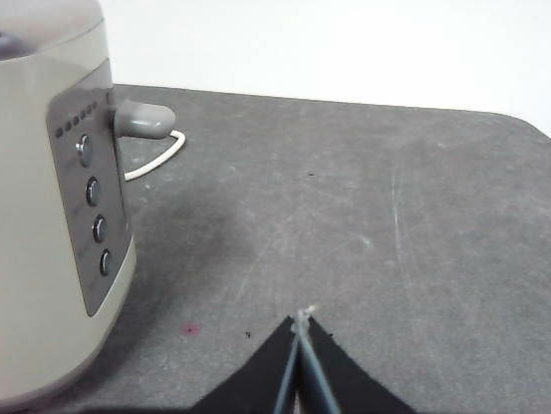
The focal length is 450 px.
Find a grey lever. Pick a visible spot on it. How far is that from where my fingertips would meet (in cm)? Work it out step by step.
Where the fingertips would meet: at (306, 324), depth ≈ 13.4 cm
Grey lever: at (138, 118), depth ≈ 24.1 cm
Forward = object depth - fingertip depth = 24.1 - 13.4 = 10.7 cm
Right of the fingertips ≈ -8.9 cm
Down from the fingertips ≈ -9.0 cm
Total distance = √(forward² + right² + down²) = √(10.7² + (-8.9)² + (-9.0)²) = 16.6 cm
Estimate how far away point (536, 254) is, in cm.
40.7
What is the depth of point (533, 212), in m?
0.476
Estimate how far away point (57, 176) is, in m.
0.187
